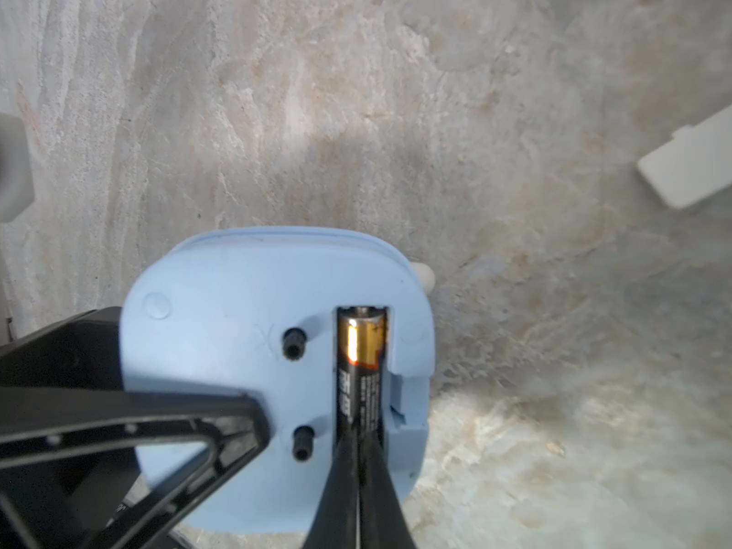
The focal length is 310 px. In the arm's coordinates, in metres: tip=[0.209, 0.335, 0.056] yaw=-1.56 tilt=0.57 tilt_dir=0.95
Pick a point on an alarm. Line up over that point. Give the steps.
Alarm: at (239, 361)
Spot straight below the gripper: (411, 388)
Offset right in the picture ~ -0.028 m
Offset up in the picture ~ 0.029 m
Picture right, in the arm's axes = (cos(yaw), sin(yaw)) = (cos(-1.56), sin(-1.56)) = (0.011, -1.000)
Picture up, in the arm's axes = (-sin(yaw), cos(yaw)) = (1.000, 0.011)
Move = offset right * picture right + offset up * picture up = -0.028 * (0.011, -1.000) + 0.029 * (1.000, 0.011) = (0.029, 0.028) m
Goal = tip + move = (0.209, 0.335) + (0.029, 0.028) = (0.238, 0.363) m
Distance to move = sqrt(0.029**2 + 0.028**2) = 0.040 m
Lined up before moving (within 0.02 m)? 0.040 >= 0.02, so no
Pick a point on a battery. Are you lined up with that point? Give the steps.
Battery: at (359, 375)
Spot straight below the gripper: (411, 388)
Offset right in the picture ~ 0.000 m
Offset up in the picture ~ 0.025 m
Picture right, in the arm's axes = (cos(yaw), sin(yaw)) = (cos(-1.56), sin(-1.56)) = (0.011, -1.000)
Picture up, in the arm's axes = (-sin(yaw), cos(yaw)) = (1.000, 0.011)
Move = offset right * picture right + offset up * picture up = 0.000 * (0.011, -1.000) + 0.025 * (1.000, 0.011) = (0.025, 0.000) m
Goal = tip + move = (0.209, 0.335) + (0.025, 0.000) = (0.234, 0.335) m
Distance to move = sqrt(0.025**2 + 0.000**2) = 0.025 m
Lined up (within 0.02 m)? 0.025 >= 0.02, so no
